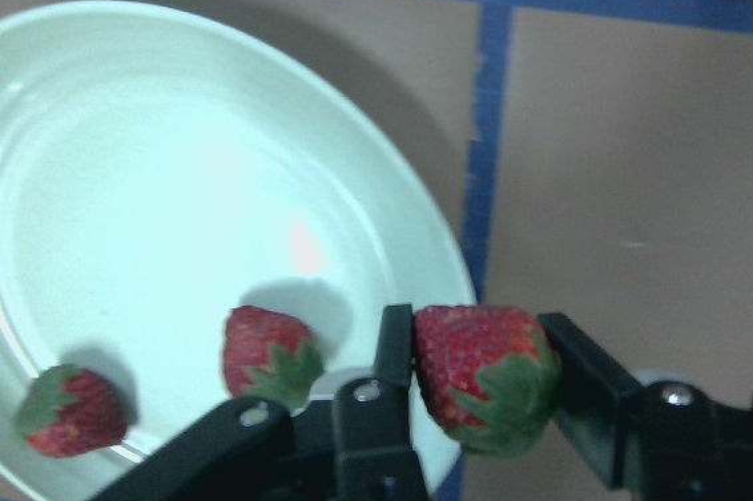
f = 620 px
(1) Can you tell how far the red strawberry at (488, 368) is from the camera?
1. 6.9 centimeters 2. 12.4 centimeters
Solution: 2
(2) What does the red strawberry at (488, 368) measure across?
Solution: 2.9 centimeters
